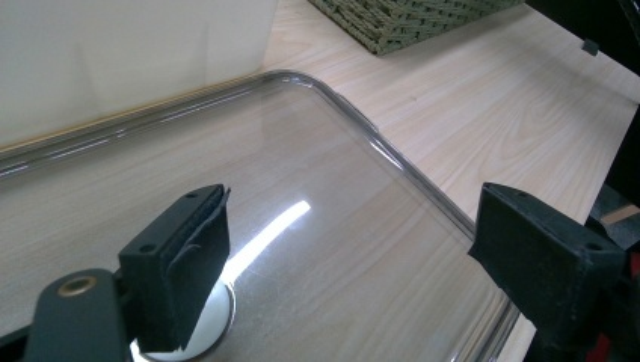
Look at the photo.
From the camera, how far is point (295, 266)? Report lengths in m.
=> 0.15
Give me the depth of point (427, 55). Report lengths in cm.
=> 31
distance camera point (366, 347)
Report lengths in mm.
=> 141
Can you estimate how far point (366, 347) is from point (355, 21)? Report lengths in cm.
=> 25
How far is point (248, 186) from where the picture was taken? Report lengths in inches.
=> 7
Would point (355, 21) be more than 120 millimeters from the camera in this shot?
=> Yes
